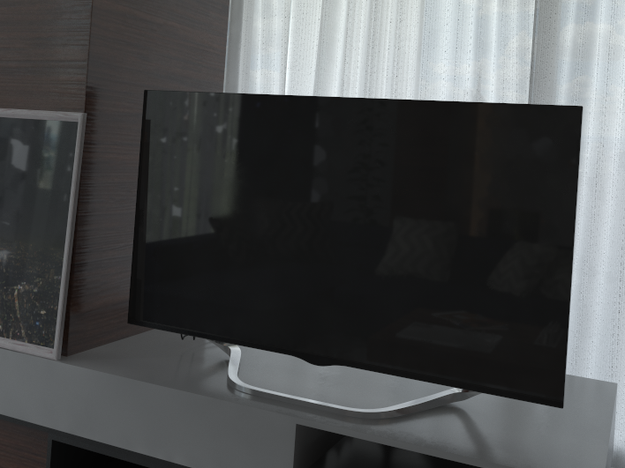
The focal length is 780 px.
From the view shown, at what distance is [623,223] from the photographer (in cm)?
302

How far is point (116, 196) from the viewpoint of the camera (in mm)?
2379

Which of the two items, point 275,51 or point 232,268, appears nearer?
point 232,268

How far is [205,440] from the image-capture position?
6.68ft

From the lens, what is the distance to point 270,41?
360 cm

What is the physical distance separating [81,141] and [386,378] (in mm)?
1107

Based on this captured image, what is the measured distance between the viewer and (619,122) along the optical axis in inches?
120

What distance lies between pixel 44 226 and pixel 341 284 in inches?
34.6

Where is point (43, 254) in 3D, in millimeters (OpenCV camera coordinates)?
(-776, 59, 2244)

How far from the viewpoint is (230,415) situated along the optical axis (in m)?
2.00

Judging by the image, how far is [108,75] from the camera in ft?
7.43

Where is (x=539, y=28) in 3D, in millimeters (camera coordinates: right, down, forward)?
(914, -824, 3099)

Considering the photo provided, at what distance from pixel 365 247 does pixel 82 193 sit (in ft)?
2.74

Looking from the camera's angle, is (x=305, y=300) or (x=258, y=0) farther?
(x=258, y=0)

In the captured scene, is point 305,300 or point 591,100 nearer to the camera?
point 305,300

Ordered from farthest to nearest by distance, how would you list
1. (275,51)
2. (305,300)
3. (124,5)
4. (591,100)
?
1. (275,51)
2. (591,100)
3. (124,5)
4. (305,300)

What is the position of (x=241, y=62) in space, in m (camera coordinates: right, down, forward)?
(-0.33, -0.81, 3.61)

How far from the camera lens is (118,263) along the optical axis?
8.00ft

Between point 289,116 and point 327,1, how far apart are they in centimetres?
149

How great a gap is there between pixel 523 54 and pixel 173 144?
162cm

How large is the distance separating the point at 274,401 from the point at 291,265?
1.16ft

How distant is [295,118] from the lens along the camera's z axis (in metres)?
2.10

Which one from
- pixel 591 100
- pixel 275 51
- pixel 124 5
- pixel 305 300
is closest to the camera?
pixel 305 300
